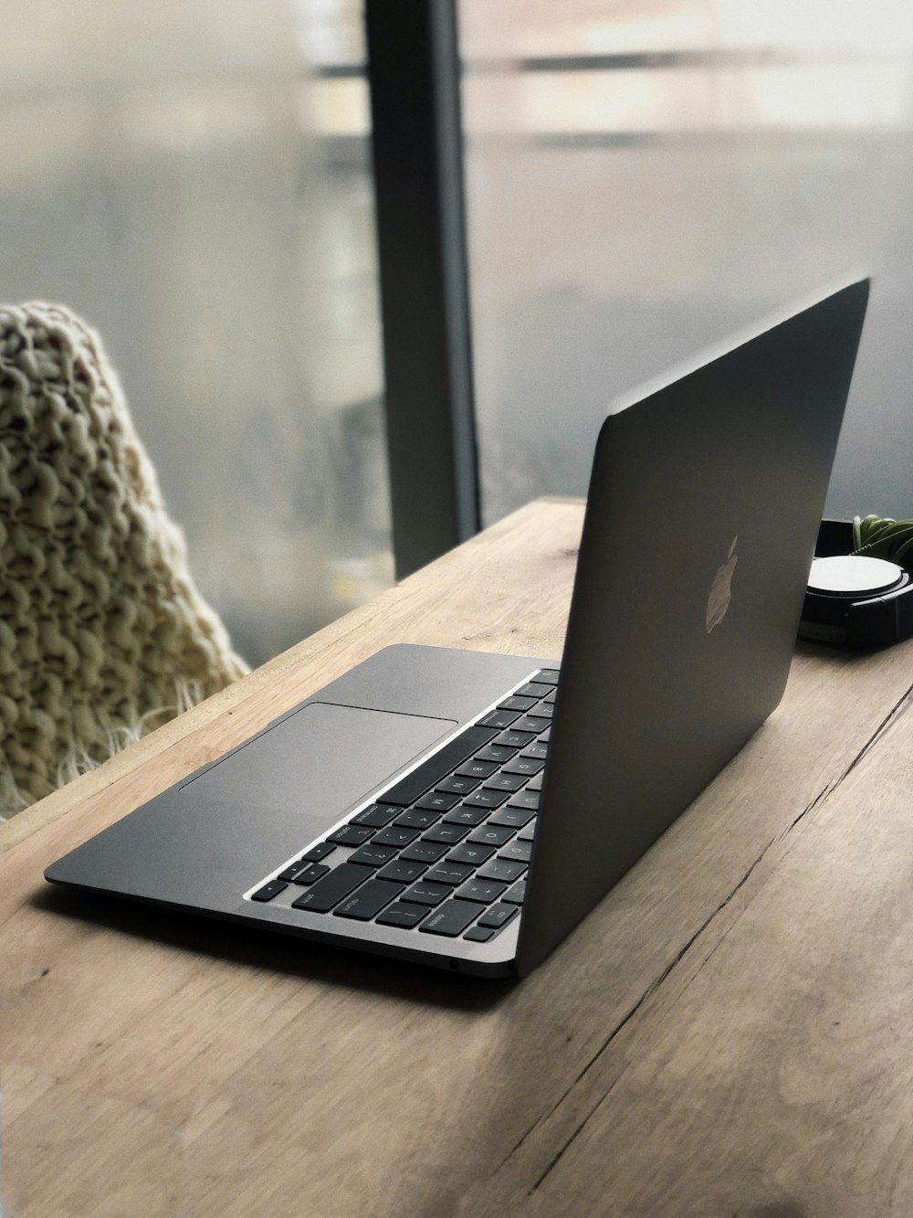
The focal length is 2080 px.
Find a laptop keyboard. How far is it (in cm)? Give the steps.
Position in the image: (441, 832)
Endpoints: (331, 915), (555, 683)
Size in the image = √((555 - 331)² + (915 - 683)²) = 322 px
True size ≈ 13.3 cm
Depth = focal length × true size / size in the image = 2080 × 13.3 / 322 = 85.9 cm
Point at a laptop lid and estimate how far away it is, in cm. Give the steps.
Position in the image: (683, 597)
Endpoints: (522, 972), (864, 280)
Size in the image = √((864 - 522)² + (972 - 280)²) = 772 px
True size ≈ 30.4 cm
Depth = focal length × true size / size in the image = 2080 × 30.4 / 772 = 81.9 cm
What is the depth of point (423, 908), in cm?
80.7
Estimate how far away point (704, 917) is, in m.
0.830
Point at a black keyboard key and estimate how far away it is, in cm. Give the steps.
Position in the image: (437, 767)
Endpoints: (379, 803), (492, 727)
Size in the image = √((492 - 379)² + (803 - 727)²) = 136 px
True size ≈ 6.1 cm
Depth = focal length × true size / size in the image = 2080 × 6.1 / 136 = 93.3 cm
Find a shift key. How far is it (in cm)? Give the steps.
Position in the image: (332, 888)
Endpoints: (295, 909), (367, 867)
Size in the image = √((367 - 295)² + (909 - 867)²) = 83 px
True size ≈ 3.3 cm
Depth = focal length × true size / size in the image = 2080 × 3.3 / 83 = 82.7 cm
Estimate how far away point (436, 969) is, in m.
0.794
